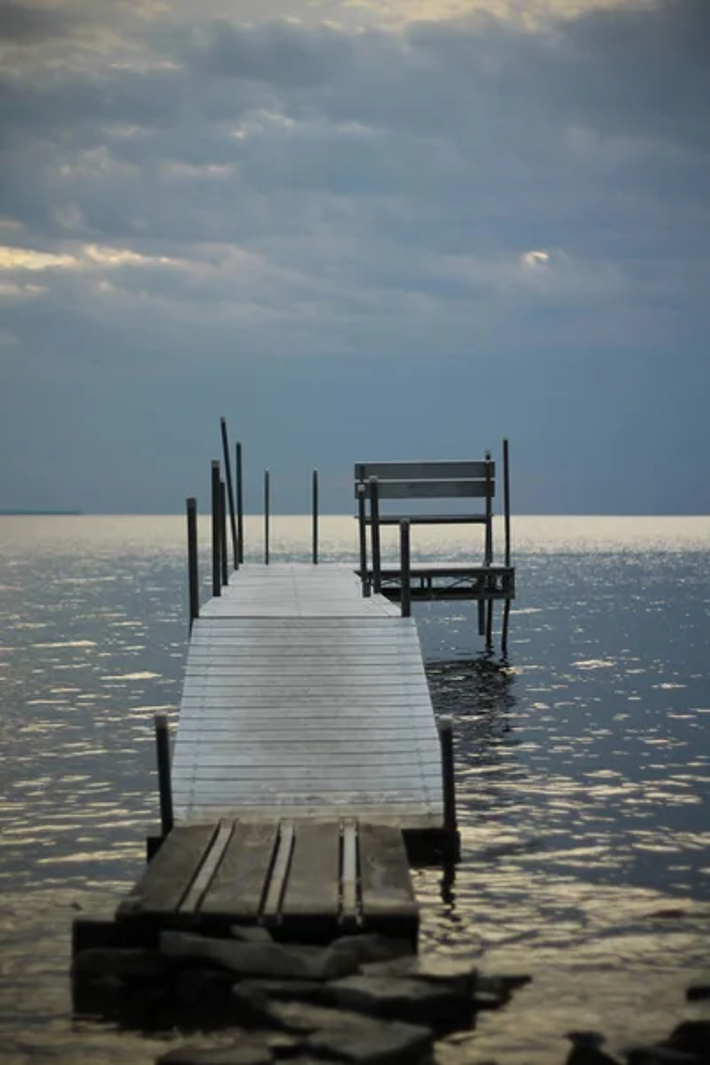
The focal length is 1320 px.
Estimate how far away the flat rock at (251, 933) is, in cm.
992.2
